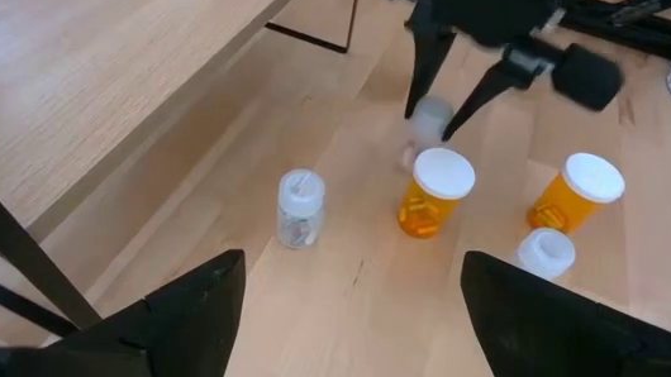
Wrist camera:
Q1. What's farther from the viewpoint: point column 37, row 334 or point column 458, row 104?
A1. point column 458, row 104

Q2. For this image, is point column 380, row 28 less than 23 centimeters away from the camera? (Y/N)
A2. N.

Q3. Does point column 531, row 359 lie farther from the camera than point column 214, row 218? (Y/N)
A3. N.

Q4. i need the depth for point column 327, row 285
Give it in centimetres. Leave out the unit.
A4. 31.3

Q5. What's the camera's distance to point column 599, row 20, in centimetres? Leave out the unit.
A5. 62.5

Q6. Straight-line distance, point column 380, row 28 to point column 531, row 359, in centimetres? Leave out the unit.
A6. 54.0

